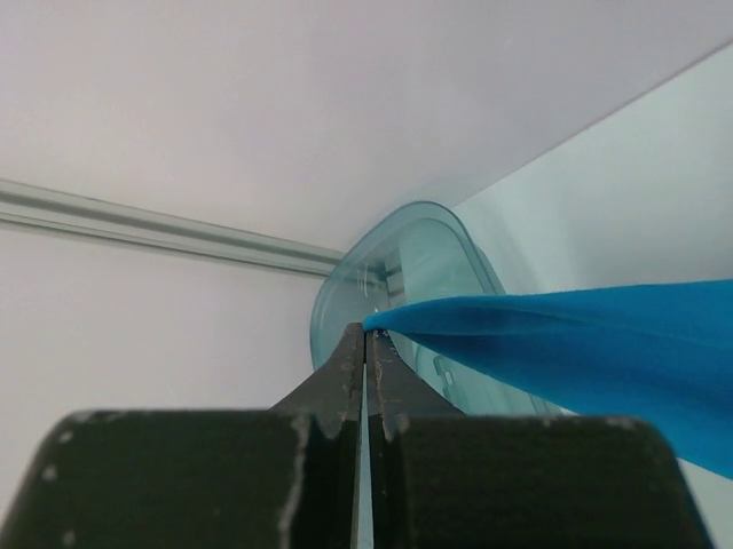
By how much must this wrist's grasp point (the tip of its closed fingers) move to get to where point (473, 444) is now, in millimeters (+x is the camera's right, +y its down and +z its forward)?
(9, -5, -117)

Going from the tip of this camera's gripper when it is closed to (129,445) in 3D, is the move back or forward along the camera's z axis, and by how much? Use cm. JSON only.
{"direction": "back", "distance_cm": 11.6}

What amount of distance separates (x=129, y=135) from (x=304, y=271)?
0.276 m

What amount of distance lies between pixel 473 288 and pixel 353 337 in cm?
34.4

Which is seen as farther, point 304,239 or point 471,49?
point 304,239

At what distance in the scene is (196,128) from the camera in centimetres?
32.9

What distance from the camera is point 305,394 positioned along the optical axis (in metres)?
0.087

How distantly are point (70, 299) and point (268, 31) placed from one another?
0.296 m

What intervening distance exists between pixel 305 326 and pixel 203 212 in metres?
0.184

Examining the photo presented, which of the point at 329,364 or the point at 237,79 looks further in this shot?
the point at 237,79

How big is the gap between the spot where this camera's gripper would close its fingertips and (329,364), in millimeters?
46

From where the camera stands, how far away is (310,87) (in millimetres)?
303

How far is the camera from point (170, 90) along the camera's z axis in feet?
0.954

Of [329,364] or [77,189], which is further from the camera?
[77,189]

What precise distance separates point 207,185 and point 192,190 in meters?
0.016

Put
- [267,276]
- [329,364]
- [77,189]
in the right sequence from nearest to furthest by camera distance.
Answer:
[329,364], [77,189], [267,276]

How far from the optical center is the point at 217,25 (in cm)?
24.9

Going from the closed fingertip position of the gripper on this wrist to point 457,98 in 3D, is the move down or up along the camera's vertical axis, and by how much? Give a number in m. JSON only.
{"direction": "up", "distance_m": 0.152}

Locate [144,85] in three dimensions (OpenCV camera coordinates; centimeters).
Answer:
(-14.4, -12.3, 28.3)

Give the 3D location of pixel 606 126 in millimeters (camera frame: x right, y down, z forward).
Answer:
(197, -127, 370)

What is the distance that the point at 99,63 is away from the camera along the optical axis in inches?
10.38

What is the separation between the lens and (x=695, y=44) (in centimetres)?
30.4

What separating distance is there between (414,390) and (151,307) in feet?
1.360

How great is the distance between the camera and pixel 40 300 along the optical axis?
37.7 centimetres

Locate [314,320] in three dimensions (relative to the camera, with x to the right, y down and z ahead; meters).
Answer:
(-0.068, 0.052, 0.542)

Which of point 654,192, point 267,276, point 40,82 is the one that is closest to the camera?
point 40,82

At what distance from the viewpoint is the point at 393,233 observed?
1.507ft
